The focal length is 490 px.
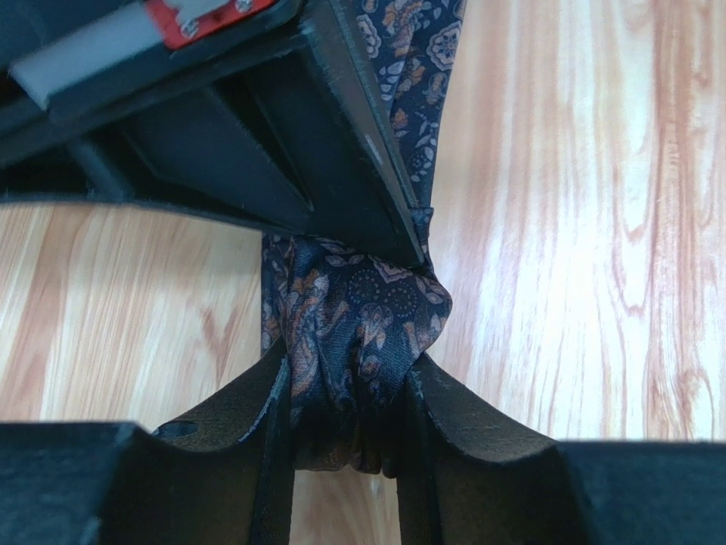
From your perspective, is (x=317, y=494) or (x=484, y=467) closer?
(x=484, y=467)

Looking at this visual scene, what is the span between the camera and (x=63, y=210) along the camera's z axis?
172 mm

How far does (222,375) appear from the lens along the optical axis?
0.510 feet

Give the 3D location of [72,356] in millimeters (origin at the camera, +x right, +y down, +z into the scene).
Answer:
(-97, 28, 159)

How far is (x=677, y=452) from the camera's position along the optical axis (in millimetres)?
34

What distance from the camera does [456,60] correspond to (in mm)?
176

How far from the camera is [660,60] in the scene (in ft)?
0.563

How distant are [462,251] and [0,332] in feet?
0.519

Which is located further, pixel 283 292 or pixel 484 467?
pixel 283 292

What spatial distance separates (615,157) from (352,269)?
0.325 feet

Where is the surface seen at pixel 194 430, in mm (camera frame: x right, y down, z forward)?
(-25, 24, 73)

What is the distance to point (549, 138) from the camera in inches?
6.59

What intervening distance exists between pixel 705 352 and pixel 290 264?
12.7cm

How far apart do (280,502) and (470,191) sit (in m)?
0.116

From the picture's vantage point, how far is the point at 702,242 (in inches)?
6.16

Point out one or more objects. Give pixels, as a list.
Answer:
- tie (361,300)

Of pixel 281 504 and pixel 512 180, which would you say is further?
pixel 512 180

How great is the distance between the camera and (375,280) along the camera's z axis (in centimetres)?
13.5
